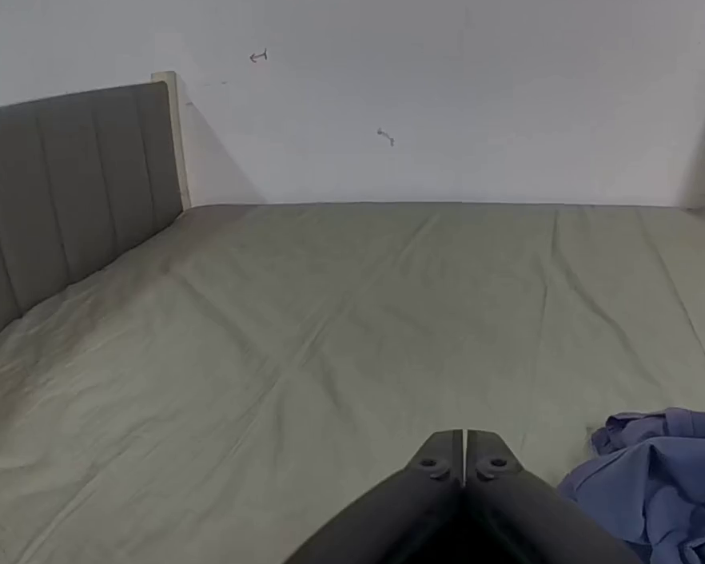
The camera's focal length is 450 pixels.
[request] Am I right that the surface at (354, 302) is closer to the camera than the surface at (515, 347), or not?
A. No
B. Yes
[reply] A.
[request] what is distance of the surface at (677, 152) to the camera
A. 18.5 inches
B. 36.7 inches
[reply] B.
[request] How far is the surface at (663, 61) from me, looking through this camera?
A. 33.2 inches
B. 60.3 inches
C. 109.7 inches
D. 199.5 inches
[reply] A.
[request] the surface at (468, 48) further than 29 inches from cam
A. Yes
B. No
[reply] A.
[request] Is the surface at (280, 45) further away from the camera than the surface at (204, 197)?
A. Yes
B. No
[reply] B.
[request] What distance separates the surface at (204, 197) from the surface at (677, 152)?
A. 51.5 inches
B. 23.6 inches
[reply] A.
